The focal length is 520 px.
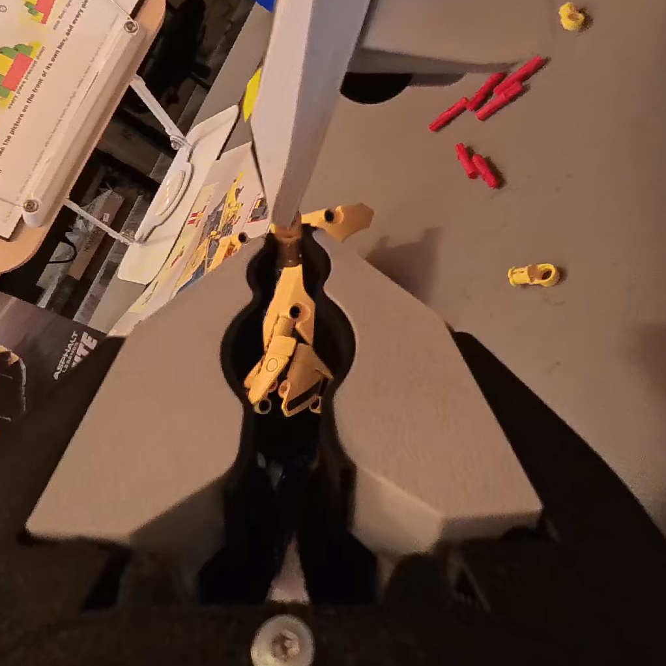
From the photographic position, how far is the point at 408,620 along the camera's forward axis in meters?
0.056

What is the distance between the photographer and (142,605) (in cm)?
5.8

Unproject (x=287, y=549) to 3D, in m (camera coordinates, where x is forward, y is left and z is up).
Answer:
(0.237, 0.022, -0.092)

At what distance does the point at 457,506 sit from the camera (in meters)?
0.070

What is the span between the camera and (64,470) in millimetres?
70

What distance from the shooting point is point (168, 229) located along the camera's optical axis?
558 mm

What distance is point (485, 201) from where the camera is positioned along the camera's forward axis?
0.230 metres

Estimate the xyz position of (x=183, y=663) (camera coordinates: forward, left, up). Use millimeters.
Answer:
(51, 14, -30)

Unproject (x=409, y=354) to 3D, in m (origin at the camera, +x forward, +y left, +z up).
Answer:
(0.093, -0.013, -0.003)

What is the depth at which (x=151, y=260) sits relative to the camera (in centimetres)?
56.0

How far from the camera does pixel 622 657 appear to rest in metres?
0.058

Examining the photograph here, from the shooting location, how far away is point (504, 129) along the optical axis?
239 mm
